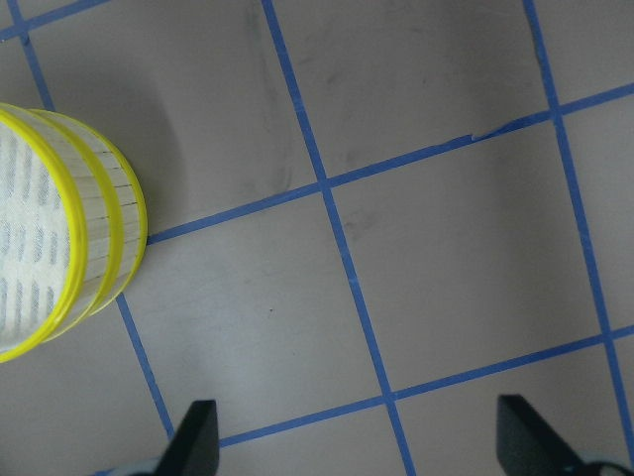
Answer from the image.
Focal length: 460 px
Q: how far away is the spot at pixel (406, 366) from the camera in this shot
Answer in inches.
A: 19.2 inches
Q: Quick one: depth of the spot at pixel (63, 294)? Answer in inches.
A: 13.9 inches
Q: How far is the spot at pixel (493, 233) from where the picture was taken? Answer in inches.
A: 18.2 inches
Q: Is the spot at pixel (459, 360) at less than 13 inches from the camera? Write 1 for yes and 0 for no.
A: 0
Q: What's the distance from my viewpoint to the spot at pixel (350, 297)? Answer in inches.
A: 18.8 inches
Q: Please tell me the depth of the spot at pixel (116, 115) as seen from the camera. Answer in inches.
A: 18.0 inches
